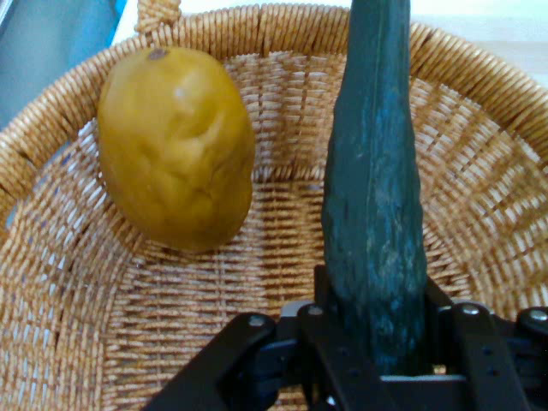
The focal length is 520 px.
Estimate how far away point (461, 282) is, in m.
0.246
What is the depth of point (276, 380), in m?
0.136
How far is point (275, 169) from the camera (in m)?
0.270
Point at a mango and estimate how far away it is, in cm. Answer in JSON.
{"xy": [176, 147], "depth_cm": 18.9}
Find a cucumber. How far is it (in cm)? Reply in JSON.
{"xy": [374, 215], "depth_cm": 14.9}
